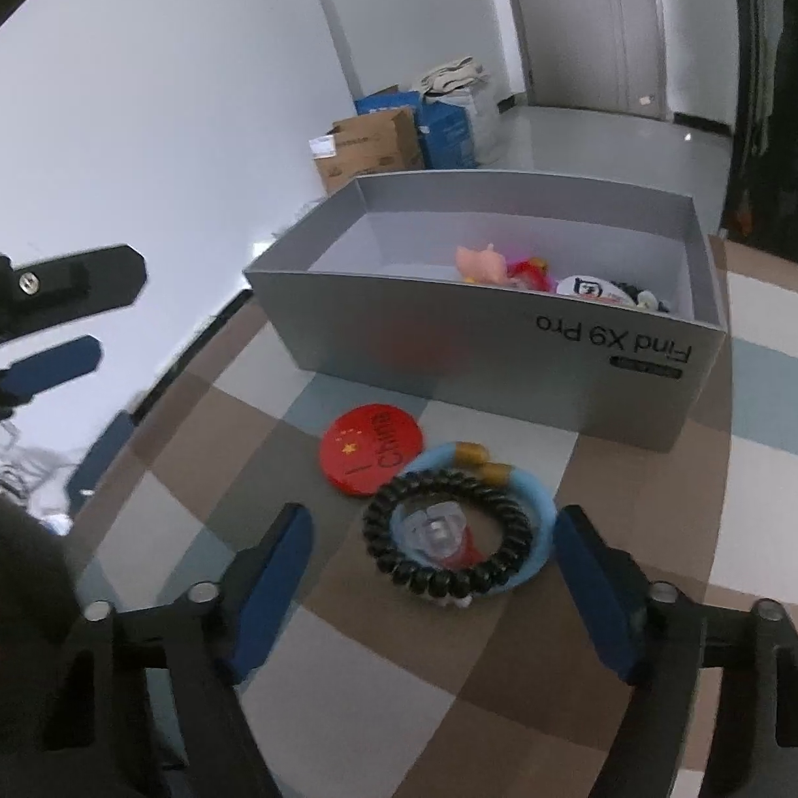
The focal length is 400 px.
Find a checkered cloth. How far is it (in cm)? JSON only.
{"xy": [774, 513], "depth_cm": 10.5}
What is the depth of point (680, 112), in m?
1.442
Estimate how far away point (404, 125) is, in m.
0.881
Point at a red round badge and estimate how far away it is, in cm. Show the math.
Position in the image: (371, 443)
Edges: (328, 479), (407, 413)
Size in pixels = √((407 - 328)² + (479 - 413)²) = 103 px
True size ≈ 4.1 cm
Distance from the camera = focal length × true size / size in pixels = 400 × 4.1 / 103 = 15.9 cm
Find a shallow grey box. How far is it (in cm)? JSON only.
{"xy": [364, 295], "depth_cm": 13.4}
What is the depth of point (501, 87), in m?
1.737
